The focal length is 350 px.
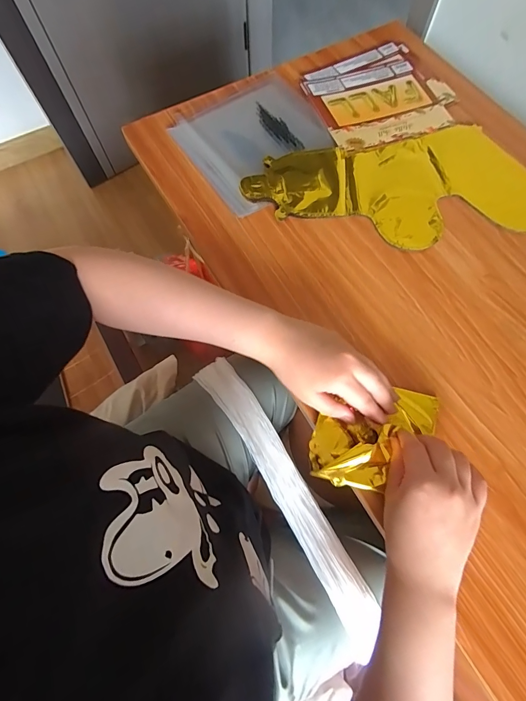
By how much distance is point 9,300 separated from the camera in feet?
1.049

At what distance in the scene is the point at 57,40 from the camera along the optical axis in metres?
1.169

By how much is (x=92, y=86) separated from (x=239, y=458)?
149.9cm

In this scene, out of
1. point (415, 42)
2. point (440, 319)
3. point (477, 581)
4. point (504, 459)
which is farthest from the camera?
point (415, 42)

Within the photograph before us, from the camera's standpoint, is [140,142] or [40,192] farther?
[40,192]

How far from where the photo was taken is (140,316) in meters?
0.376

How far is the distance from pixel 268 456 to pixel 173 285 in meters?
0.346

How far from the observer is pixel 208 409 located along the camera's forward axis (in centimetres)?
59.6

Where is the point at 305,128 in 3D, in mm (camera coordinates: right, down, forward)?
(67, -344, 534)

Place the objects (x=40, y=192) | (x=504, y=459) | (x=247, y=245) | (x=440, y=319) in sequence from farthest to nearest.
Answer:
(x=40, y=192), (x=247, y=245), (x=440, y=319), (x=504, y=459)

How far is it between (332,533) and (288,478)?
10.5 cm

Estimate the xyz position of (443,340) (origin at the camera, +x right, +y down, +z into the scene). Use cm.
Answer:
(22.0, -1.3, 41.8)

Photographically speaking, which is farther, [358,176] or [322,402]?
[358,176]

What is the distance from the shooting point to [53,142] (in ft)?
4.894

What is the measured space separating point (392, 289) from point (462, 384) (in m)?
0.143

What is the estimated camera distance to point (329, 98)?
0.553 meters

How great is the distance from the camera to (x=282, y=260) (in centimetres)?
46.8

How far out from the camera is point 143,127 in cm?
54.3

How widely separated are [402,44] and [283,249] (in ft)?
1.562

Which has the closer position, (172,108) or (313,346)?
(313,346)

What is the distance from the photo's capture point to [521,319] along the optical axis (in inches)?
16.78

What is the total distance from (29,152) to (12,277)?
5.224 feet

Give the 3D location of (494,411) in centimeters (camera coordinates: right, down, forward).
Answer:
(26.3, 6.8, 38.8)
